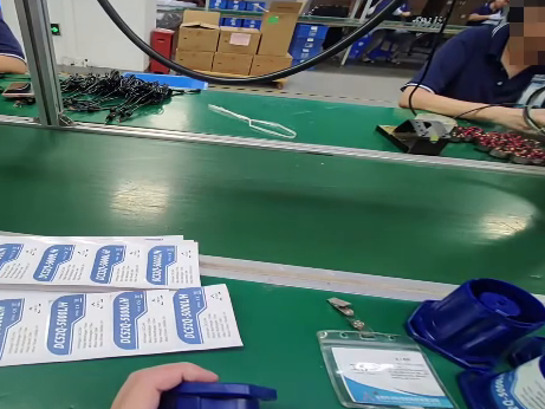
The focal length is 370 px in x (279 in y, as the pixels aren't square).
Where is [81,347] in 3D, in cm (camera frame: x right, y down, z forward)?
(-16.8, 17.1, 30.0)

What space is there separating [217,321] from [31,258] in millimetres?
220

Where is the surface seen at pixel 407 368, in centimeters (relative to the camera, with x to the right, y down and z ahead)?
(11.4, 19.7, 38.2)

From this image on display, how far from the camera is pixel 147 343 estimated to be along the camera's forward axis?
0.320 meters

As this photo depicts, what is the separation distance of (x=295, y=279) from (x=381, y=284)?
10.2 cm

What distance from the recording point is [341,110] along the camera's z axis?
1115 millimetres

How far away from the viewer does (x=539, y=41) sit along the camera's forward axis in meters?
1.150

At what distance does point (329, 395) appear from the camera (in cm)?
33.3

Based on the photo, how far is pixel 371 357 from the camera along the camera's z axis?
0.382 meters

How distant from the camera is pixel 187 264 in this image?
1.316 feet

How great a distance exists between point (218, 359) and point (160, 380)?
11.7 cm

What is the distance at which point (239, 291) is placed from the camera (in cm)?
40.8

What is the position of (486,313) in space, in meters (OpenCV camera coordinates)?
(0.170, 0.121, 0.373)

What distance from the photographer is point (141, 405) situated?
0.207 m

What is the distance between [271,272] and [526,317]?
0.221 metres

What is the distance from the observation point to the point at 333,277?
0.473 meters

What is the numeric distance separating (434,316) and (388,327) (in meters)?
0.045
